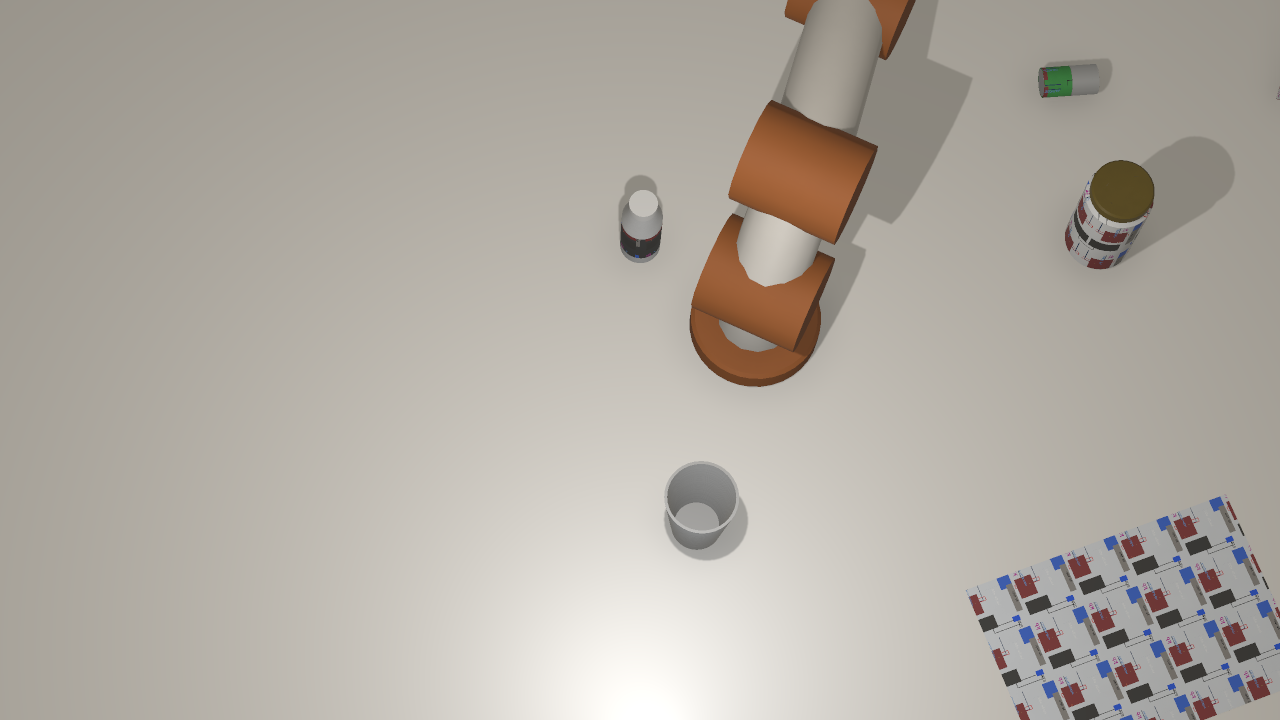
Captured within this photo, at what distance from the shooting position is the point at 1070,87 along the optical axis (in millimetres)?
3019

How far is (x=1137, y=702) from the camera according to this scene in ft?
9.289

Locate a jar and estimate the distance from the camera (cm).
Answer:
[1110,214], 284.3 cm

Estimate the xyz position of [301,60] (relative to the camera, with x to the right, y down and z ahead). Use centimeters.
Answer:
(-37.0, -32.7, 303.1)

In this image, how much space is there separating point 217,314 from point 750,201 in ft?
2.010

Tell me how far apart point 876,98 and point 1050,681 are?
0.667m

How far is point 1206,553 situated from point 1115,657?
0.150m

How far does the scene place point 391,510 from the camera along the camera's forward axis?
287.2 centimetres

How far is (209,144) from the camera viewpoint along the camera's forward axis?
2.996m

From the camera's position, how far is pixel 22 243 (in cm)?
295.3

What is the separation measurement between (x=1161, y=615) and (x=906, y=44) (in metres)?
0.688

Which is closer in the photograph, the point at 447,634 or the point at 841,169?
the point at 841,169

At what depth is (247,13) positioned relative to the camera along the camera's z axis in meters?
3.047

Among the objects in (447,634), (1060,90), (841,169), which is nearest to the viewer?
(841,169)

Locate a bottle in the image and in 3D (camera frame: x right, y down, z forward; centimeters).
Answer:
(641,227), at (0.2, -13.8, 288.0)

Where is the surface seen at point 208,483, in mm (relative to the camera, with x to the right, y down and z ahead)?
(-447, 128, 2875)

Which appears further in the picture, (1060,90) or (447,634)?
(1060,90)

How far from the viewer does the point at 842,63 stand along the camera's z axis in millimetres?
2738

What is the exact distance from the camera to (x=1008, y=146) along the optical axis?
3.024m
